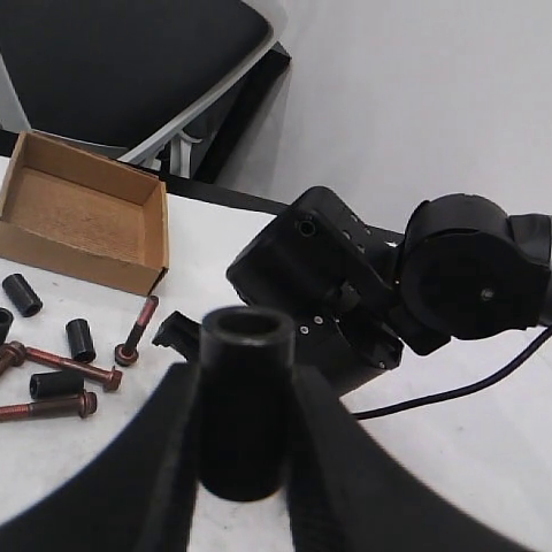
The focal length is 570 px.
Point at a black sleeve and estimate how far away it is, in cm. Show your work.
Location: (244, 414)
Edges: (237, 501), (249, 308)
Span in the image = sqrt((249 - 237)^2 + (501 - 308)^2) = 193 px
True span: about 3.7 cm
Distance = focal length * true span / span in the image = 570 * 3.7 / 193 = 10.9 cm
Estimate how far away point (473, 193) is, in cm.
98.0
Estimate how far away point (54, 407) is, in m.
0.391
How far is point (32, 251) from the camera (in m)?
0.480
